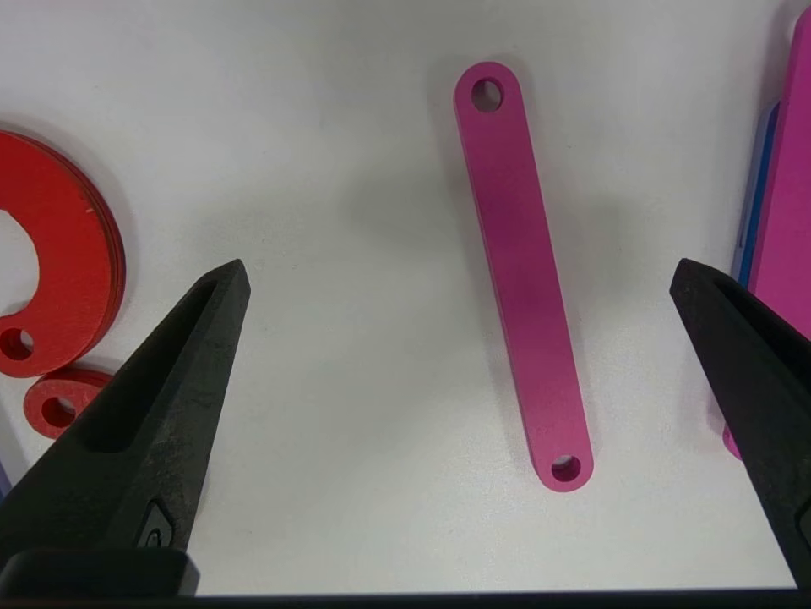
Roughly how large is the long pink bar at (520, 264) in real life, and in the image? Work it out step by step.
Physical span ~ 12.6 cm
Opposite edges: (480, 64), (567, 490)
Span in the image = sqrt((567 - 480)**2 + (490 - 64)**2) = 435 px
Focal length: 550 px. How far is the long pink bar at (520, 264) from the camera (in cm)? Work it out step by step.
Distance from the camera = focal length * physical span / span in the image = 550 * 12.6 / 435 = 15.9 cm
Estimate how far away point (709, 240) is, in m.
0.160
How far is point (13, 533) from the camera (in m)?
0.063
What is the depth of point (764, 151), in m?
0.152
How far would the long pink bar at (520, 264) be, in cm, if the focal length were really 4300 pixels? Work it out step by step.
Distance from the camera = focal length * physical span / span in the image = 4300 * 12.6 / 435 = 124.6 cm
